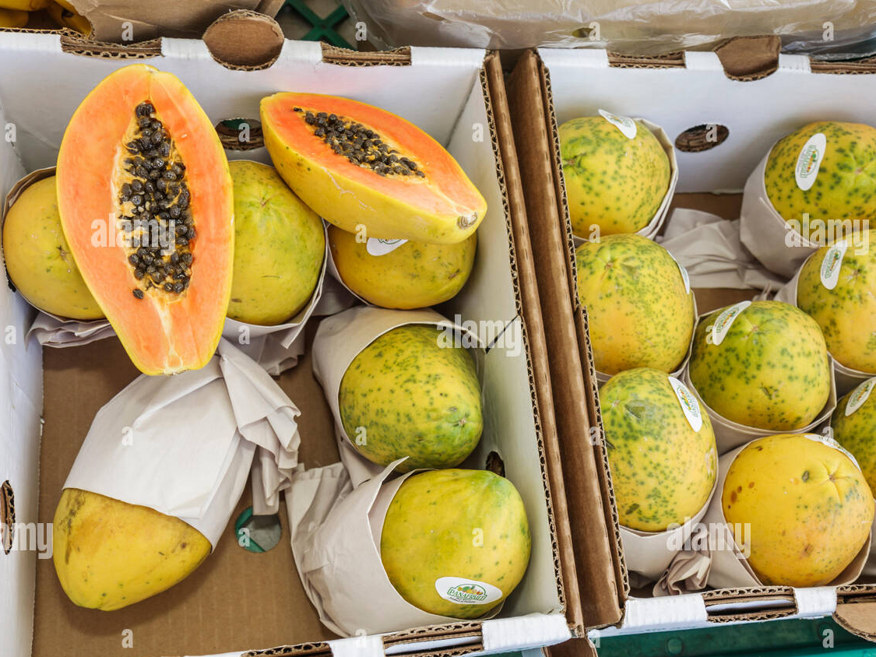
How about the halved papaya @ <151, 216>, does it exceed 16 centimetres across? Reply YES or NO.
NO

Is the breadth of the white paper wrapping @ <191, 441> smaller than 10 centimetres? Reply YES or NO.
NO

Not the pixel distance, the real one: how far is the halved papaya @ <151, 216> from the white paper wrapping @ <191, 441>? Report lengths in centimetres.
14.6 centimetres

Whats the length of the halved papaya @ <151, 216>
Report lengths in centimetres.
18.2 centimetres

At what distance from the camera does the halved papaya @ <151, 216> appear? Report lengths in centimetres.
73.4 centimetres

